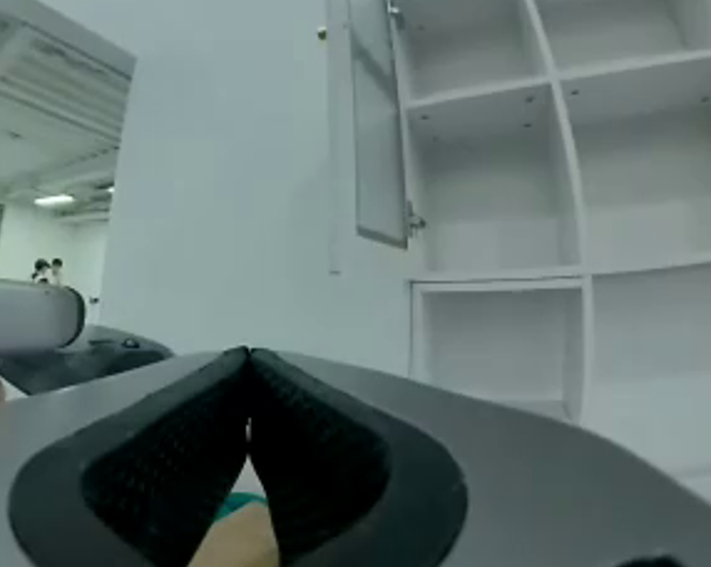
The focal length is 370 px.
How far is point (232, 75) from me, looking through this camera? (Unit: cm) 111.7 cm.
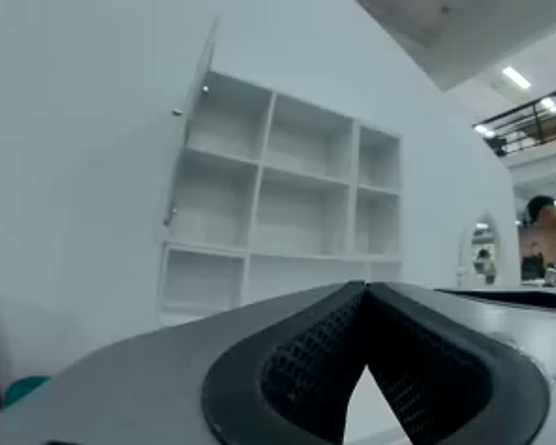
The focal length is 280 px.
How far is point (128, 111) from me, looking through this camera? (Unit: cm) 111.4 cm.
